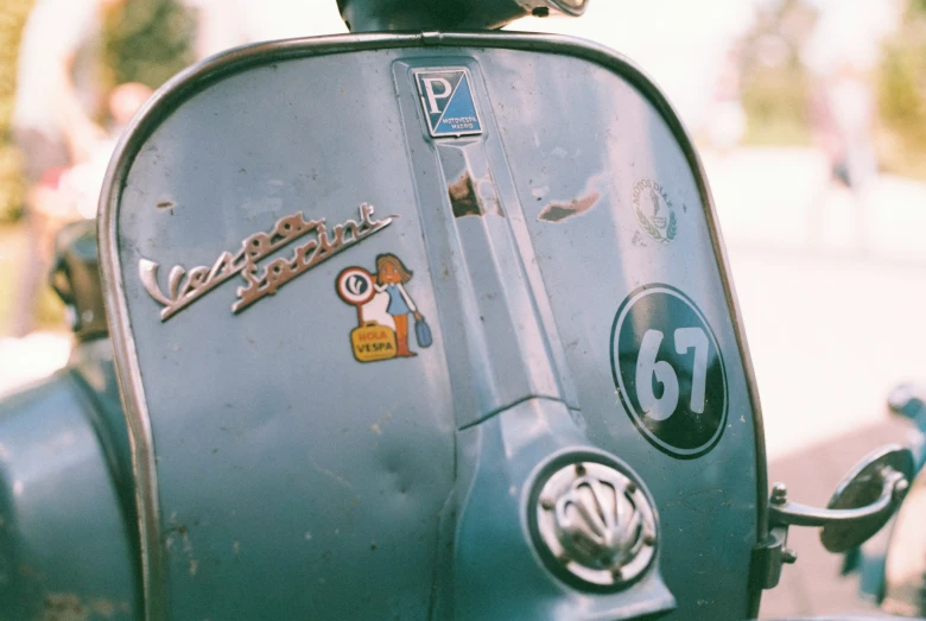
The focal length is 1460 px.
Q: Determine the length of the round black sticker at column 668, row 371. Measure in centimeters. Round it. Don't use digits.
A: fifteen centimetres
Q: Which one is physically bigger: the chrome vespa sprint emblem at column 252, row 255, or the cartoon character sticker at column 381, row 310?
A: the chrome vespa sprint emblem
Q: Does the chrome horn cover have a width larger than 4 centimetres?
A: yes
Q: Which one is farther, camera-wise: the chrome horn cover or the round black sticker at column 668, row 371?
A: the round black sticker
